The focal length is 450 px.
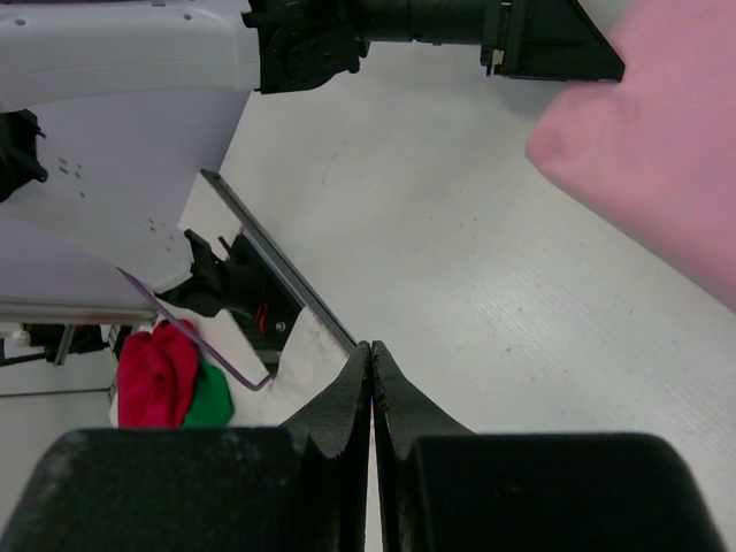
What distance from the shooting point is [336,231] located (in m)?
0.550

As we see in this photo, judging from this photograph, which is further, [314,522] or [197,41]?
[197,41]

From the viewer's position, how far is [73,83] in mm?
296

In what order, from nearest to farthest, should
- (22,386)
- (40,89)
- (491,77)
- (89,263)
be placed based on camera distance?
(40,89) < (491,77) < (89,263) < (22,386)

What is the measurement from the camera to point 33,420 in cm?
251.1

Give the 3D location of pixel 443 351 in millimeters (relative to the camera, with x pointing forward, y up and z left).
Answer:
(432, -65, -63)

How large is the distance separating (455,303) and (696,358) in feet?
0.631

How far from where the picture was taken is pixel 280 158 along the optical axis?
2.125 feet

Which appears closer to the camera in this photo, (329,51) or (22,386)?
(329,51)

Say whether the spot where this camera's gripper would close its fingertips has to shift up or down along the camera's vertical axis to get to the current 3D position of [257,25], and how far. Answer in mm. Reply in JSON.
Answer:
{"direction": "up", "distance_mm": 191}

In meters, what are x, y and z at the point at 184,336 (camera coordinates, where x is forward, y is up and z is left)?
(0.722, -0.085, 0.309)

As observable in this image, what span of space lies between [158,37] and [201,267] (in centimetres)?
28.0

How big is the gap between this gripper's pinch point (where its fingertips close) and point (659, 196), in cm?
24.3

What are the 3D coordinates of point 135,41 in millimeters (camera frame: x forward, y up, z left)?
(289, 156, 156)

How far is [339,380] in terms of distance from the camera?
10.8cm

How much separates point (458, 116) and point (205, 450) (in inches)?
17.93

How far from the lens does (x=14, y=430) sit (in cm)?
243.5

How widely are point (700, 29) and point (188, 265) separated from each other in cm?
49.2

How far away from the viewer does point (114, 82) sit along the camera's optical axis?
0.304 meters

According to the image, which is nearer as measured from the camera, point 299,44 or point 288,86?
point 299,44

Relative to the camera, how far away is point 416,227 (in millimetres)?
466

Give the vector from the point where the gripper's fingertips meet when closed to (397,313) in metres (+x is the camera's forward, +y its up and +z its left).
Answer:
(0.325, -0.014, -0.022)

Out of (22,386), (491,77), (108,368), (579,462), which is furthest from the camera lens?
(108,368)

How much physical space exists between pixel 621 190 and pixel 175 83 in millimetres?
319

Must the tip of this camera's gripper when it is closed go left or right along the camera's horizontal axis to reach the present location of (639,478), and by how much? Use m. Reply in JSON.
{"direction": "right", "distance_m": 0.020}

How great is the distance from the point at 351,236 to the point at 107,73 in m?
0.290

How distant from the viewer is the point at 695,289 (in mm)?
299
